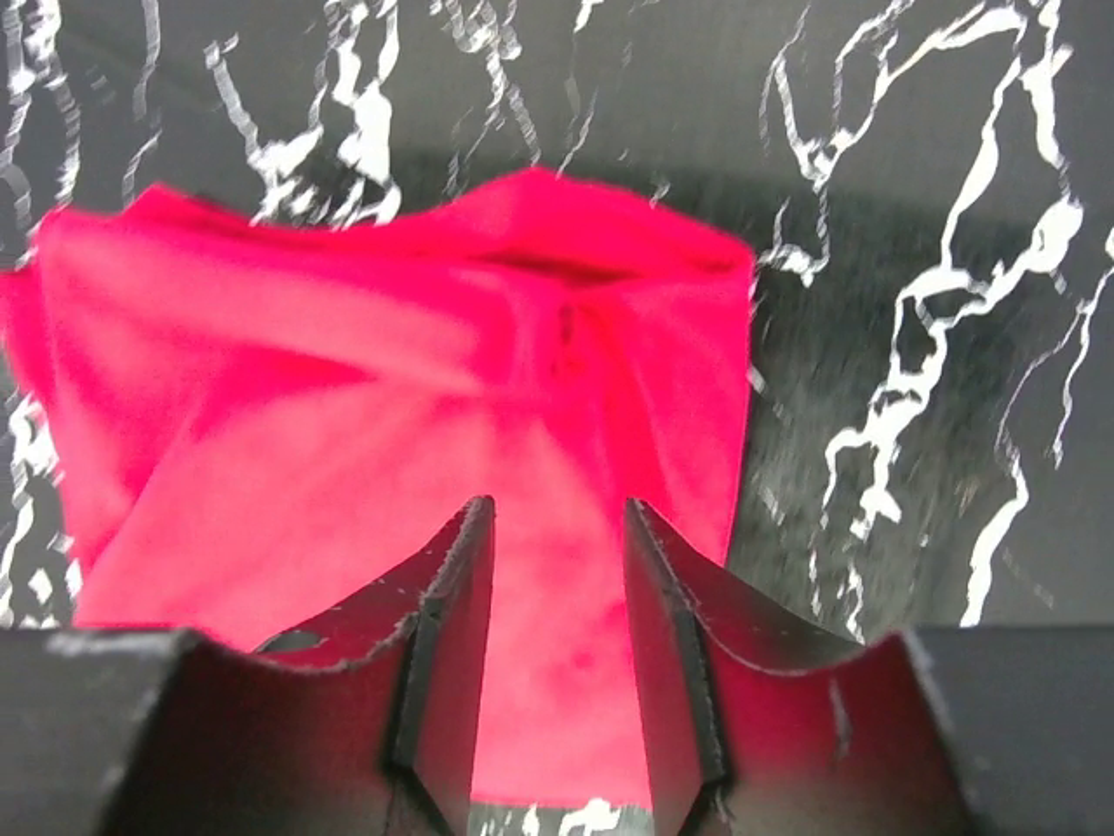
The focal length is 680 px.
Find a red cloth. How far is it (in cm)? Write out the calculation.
Pixel: (275, 404)
Opposite edges: (65, 473), (736, 492)
Apparent span = √((736 − 65)² + (492 − 473)²) = 671 px
Actual span ≈ 23.0 cm
Distance from the camera = focal length × actual span / apparent span = 680 × 23.0 / 671 = 23.3 cm
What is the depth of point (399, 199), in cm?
23.3
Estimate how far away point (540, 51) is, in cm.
21.8
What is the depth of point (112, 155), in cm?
24.9
